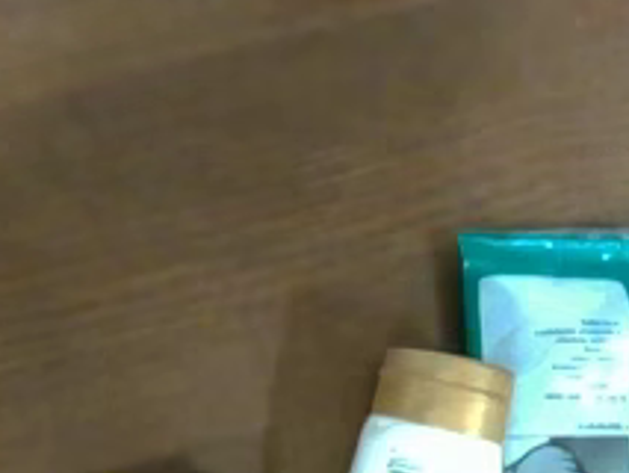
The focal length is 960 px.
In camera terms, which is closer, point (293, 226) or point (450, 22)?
point (293, 226)

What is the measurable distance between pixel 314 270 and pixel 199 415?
7.4cm

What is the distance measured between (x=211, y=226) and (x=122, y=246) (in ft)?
0.120

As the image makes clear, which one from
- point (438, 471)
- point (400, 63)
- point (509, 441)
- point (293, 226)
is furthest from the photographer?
point (400, 63)

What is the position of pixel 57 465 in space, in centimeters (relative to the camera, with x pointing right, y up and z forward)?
(-9.7, -8.7, 35.0)

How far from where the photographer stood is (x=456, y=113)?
1.375 ft

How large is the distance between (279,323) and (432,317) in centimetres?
6.3

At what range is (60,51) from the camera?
390 millimetres

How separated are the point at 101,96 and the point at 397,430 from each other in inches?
7.00

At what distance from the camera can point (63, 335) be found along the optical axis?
0.362 metres

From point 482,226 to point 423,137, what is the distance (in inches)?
1.75

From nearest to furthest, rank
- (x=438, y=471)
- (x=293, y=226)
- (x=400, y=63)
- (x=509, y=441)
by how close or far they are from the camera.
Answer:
1. (x=438, y=471)
2. (x=509, y=441)
3. (x=293, y=226)
4. (x=400, y=63)

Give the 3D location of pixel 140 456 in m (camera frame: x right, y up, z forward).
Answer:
(-0.067, -0.084, 0.357)

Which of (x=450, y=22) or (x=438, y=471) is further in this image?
(x=450, y=22)

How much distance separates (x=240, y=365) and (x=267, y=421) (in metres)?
0.024

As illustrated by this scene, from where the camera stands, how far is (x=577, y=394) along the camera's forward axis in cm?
37.8

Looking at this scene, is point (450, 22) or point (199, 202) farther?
point (450, 22)

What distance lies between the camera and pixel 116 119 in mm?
388

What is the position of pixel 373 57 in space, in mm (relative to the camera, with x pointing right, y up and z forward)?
(24, 75, 418)

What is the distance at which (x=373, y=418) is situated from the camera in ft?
1.143

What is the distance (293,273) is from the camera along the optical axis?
1.271 feet

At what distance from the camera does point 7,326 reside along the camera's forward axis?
35.9 cm

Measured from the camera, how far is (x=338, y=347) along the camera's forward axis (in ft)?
1.258
